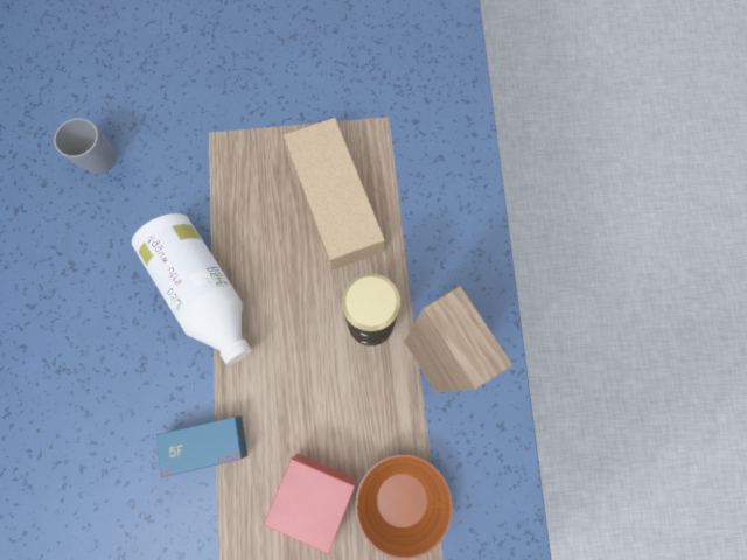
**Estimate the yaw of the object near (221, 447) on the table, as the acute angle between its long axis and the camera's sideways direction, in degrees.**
Approx. 13°.

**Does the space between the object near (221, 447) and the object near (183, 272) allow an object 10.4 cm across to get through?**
No.

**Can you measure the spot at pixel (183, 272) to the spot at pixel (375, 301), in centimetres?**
Approx. 21.5 cm.

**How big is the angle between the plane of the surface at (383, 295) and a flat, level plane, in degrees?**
Approx. 0°.

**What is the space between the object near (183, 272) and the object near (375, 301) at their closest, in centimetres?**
Approx. 10.7 cm.

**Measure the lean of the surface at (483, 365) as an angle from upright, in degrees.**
Approx. 90°.

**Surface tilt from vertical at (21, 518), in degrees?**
Approx. 90°.

